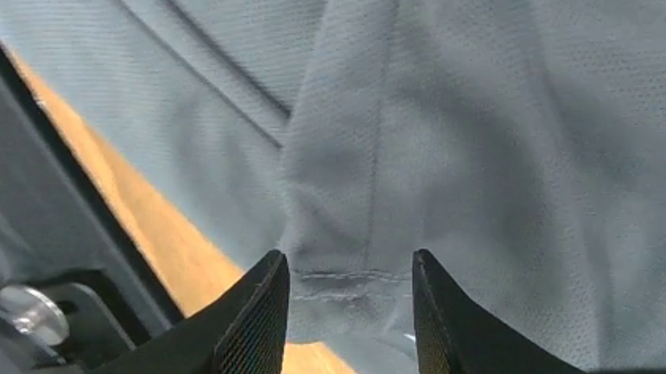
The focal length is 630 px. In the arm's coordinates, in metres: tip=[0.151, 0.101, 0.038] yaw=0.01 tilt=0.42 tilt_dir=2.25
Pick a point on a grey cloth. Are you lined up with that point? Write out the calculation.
Grey cloth: pixel (549, 41)
Going straight down, the gripper lands at: (360, 234)
Error right in the picture ≈ 0.040 m
Error up in the picture ≈ 0.050 m
Picture right, in the arm's axes = (cos(yaw), sin(yaw)) = (cos(0.01), sin(0.01)) = (1.000, 0.010)
Picture up, in the arm's axes = (-sin(yaw), cos(yaw)) = (-0.010, 1.000)
Move = error right · picture right + error up · picture up = 0.040 · (1.000, 0.010) + 0.050 · (-0.010, 1.000) = (0.040, 0.050) m
New position = tip + move = (0.151, 0.101) + (0.040, 0.050) = (0.191, 0.151) m
Length of the move = √(0.040² + 0.050²) = 0.064 m
Lined up (within 0.02 m)? 0.064 ≥ 0.02, so no
